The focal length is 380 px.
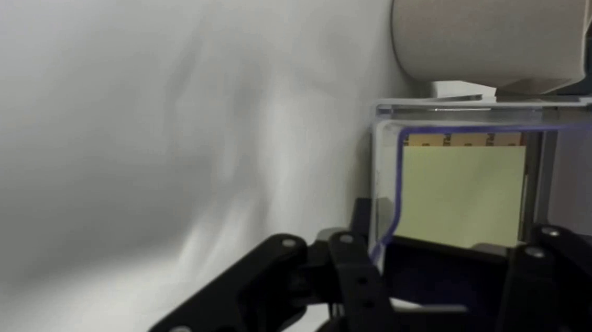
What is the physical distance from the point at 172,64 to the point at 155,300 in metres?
0.09

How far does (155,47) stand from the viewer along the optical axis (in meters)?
0.13

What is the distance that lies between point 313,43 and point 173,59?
3.17 inches

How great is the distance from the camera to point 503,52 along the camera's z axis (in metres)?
0.21

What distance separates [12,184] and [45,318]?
4.1cm

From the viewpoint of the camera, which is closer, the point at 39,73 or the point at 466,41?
the point at 39,73

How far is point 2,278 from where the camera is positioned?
0.335ft

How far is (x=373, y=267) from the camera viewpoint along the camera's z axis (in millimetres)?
104

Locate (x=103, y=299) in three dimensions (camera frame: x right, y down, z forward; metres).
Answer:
(-0.062, 0.044, 0.124)

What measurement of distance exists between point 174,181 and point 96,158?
29mm

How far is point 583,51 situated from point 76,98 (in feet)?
0.73

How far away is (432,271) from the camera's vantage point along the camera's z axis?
0.11m

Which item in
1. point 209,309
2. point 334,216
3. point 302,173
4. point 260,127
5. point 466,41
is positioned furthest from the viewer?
point 466,41

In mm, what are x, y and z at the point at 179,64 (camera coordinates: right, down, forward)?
(-41, -36, 135)

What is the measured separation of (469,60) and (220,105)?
15.3 cm

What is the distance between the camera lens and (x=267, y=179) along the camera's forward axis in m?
0.18

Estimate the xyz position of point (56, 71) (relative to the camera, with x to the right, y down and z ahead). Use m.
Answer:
(-0.066, -0.026, 0.106)

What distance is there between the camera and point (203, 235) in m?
0.15

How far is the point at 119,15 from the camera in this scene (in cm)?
11.8

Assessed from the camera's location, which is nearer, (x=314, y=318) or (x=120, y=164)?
(x=120, y=164)

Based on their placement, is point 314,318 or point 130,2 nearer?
point 130,2

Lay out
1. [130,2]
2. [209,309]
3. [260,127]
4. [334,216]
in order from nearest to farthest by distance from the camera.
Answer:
[209,309], [130,2], [334,216], [260,127]

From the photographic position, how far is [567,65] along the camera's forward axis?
0.644ft
